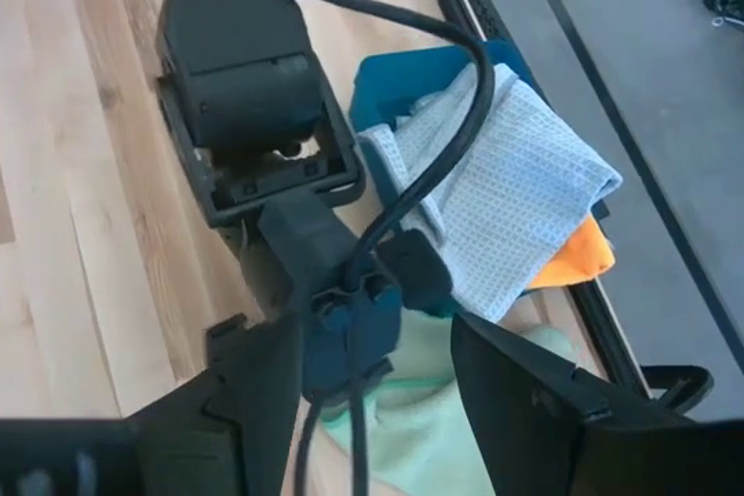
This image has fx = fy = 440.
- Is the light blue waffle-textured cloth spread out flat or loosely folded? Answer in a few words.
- Loosely folded
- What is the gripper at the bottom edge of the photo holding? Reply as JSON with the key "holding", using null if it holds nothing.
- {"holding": null}
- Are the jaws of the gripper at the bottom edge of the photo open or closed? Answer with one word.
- Open
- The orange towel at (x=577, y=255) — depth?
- It's 38.4 centimeters away.
